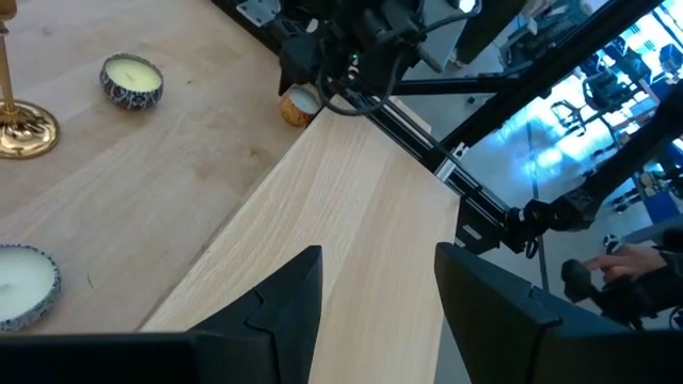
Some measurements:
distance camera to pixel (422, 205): 14.9 in
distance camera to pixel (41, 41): 15.1 in
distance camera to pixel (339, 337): 9.4 in
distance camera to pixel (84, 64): 15.7 in
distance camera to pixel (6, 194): 11.7 in
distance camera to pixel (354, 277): 10.8 in
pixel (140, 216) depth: 13.8 in
